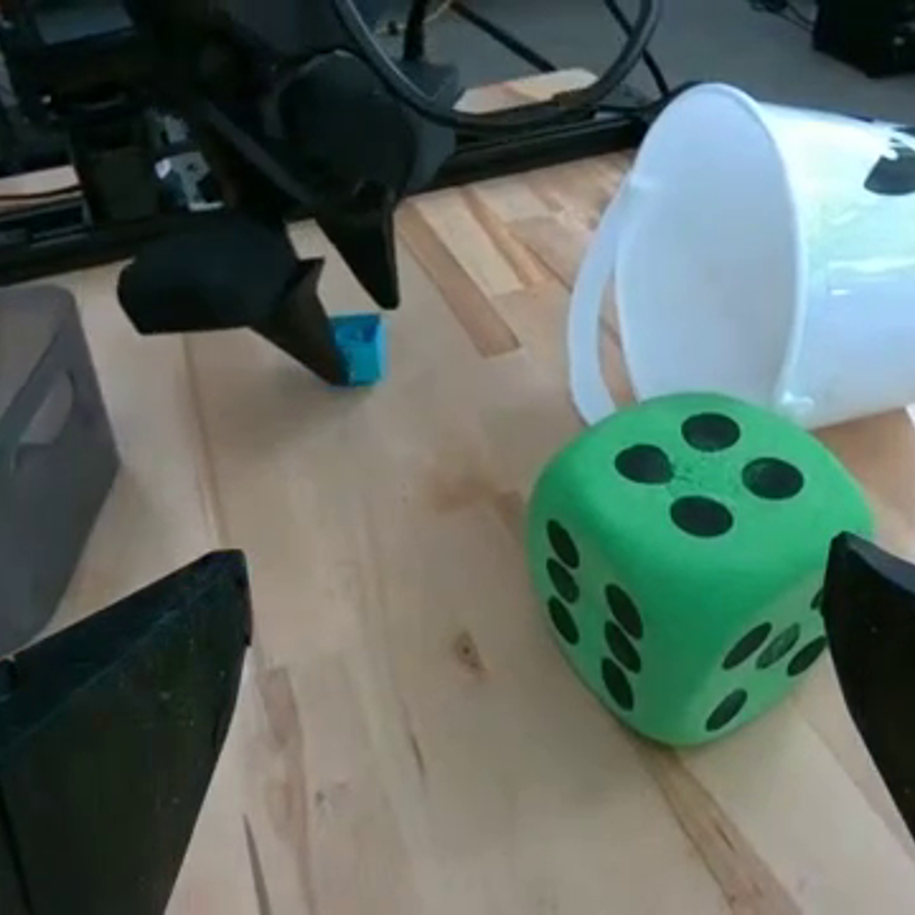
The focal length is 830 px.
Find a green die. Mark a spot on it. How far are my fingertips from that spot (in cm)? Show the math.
Where the fingertips would meet: pixel (554, 588), depth ≈ 10.9 cm
Green die: pixel (695, 560), depth ≈ 21.5 cm
Forward = object depth - fingertip depth = 21.5 - 10.9 = 10.6 cm
Right of the fingertips ≈ 4.7 cm
Down from the fingertips ≈ 1.1 cm
Straight-line distance = sqrt(forward^2 + right^2 + down^2) = sqrt(10.6^2 + 4.7^2 + 1.1^2) = 11.6 cm
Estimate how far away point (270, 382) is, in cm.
41.9
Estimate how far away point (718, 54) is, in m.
3.138
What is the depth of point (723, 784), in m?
0.252
